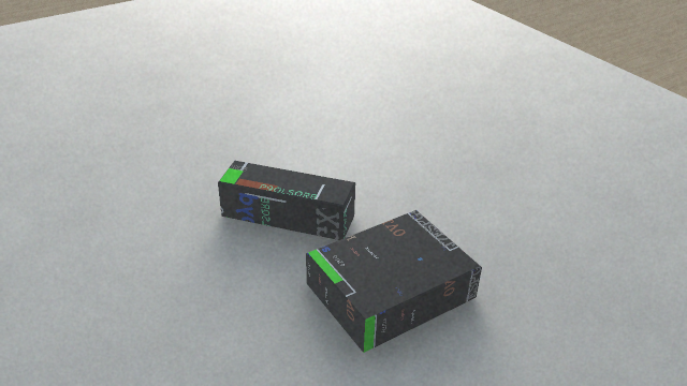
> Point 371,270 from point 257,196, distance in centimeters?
around 10 cm
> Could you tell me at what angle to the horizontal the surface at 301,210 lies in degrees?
around 90°
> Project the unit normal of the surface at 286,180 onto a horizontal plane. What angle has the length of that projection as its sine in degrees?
around 0°
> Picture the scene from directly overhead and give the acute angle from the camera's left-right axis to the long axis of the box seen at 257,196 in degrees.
around 16°
